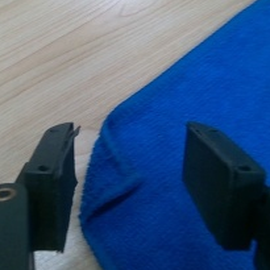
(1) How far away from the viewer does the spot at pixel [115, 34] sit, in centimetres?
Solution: 16.1 cm
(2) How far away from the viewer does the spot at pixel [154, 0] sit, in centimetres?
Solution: 17.2 cm
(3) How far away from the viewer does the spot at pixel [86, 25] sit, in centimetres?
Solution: 16.3 cm
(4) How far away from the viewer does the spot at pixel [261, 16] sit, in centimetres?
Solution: 16.5 cm
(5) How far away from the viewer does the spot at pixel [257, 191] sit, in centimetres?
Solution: 7.4 cm
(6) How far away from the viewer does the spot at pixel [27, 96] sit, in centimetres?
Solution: 14.2 cm
